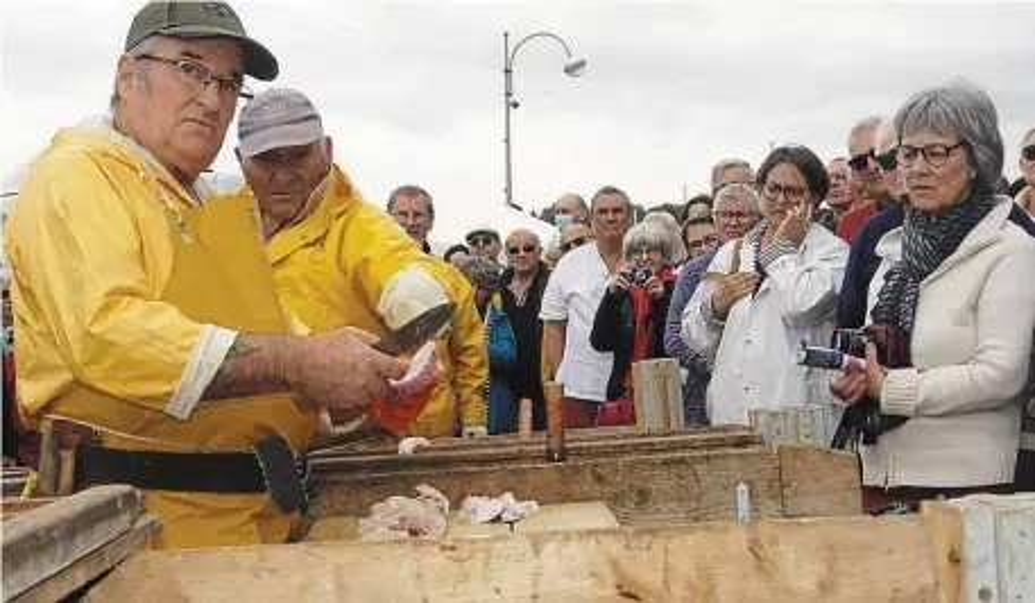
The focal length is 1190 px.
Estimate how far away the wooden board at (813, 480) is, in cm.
332.4
